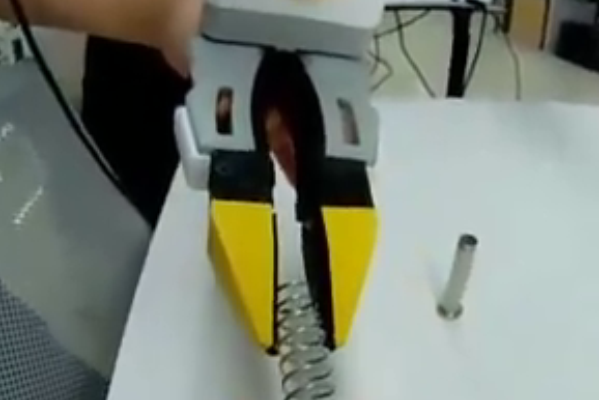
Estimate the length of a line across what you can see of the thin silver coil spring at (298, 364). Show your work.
Real size ≈ 1.5 cm
Endpoints: (281, 368), (330, 359)
Size in pixels = √((330 - 281)² + (368 - 359)²) = 50 px
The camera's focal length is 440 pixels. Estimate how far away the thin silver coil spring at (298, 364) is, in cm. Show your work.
Depth = focal length × real size / size in pixels = 440 × 1.5 / 50 = 13.2 cm
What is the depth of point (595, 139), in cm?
49.4
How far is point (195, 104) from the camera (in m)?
0.16
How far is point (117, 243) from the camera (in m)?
0.31
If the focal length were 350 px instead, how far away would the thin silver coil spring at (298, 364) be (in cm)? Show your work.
Depth = focal length × real size / size in pixels = 350 × 1.5 / 50 = 10.5 cm
